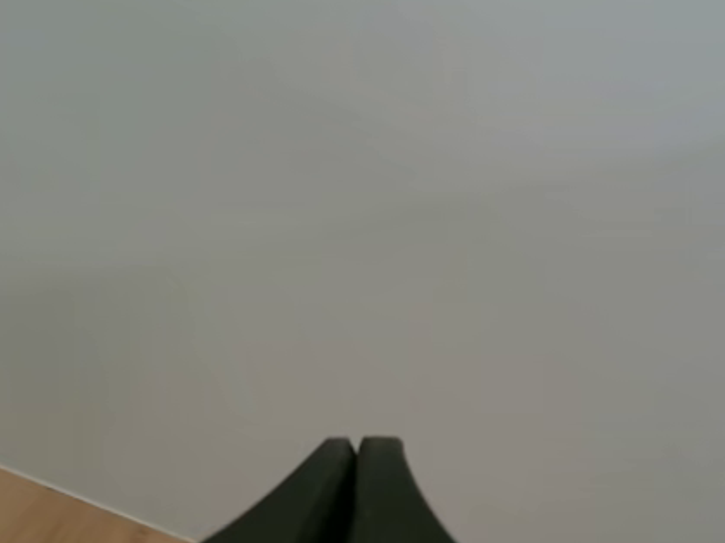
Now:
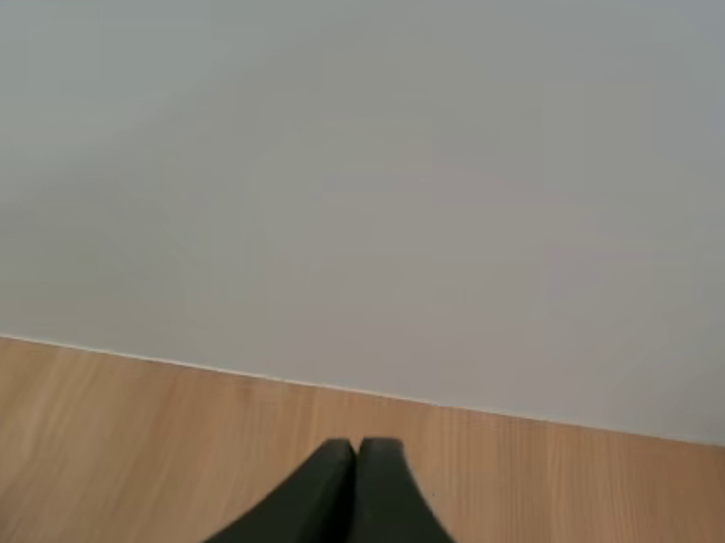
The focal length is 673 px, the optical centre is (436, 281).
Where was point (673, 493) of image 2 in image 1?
out of view
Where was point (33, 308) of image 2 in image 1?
out of view
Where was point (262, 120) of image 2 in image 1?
[241, 296]
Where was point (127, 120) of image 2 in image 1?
[115, 264]
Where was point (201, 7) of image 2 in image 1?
[219, 194]
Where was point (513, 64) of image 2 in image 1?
[476, 308]
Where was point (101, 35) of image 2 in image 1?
[120, 191]
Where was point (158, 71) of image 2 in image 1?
[160, 233]
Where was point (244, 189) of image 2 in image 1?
[204, 350]
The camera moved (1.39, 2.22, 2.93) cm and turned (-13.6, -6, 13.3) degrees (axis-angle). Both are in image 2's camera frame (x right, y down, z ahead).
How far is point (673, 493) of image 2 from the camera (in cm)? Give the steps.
In image 1: out of view, so can't triangulate
Depth: about 45.4 cm
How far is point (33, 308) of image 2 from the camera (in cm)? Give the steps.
In image 1: out of view, so can't triangulate
Depth: about 44.4 cm
